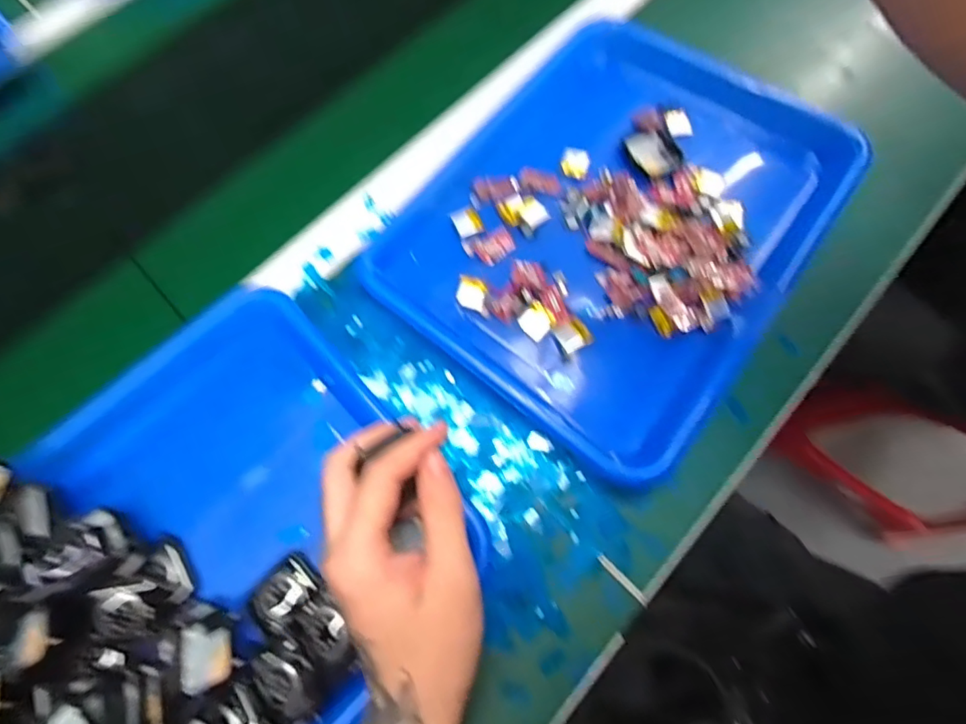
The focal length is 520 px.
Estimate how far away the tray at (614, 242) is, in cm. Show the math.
Opposite edges: (728, 67), (497, 392)
Actual size: about 30.5 cm
Size in the image = sqrt((728 - 497)^2 + (392 - 67)^2) = 399 px
Distance = focal length * actual size / size in the image = 520 * 30.5 / 399 = 39.7 cm
